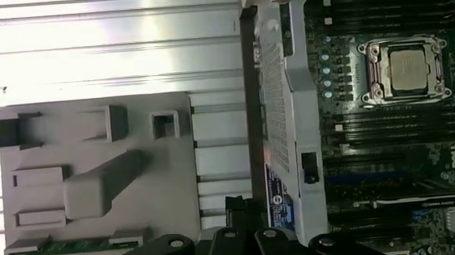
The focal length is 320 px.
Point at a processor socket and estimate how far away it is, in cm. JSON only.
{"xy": [405, 65], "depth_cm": 35.1}
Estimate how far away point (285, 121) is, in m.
0.230
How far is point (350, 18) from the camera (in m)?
0.358
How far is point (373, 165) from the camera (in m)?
0.353
